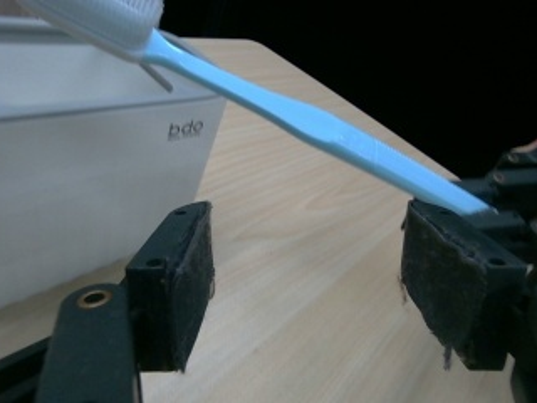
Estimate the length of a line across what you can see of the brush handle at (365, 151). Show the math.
Real size ≈ 15.4 cm
Endpoints: (148, 43), (484, 210)
Apparent size = √((484 − 148)² + (210 − 43)²) = 375 px
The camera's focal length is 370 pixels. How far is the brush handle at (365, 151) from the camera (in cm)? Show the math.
Depth = focal length × real size / apparent size = 370 × 15.4 / 375 = 15.2 cm
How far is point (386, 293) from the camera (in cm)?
28.5
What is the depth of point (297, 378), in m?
0.206
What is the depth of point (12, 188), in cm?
13.4
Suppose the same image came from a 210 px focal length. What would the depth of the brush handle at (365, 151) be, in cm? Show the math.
Depth = focal length × real size / apparent size = 210 × 15.4 / 375 = 8.6 cm
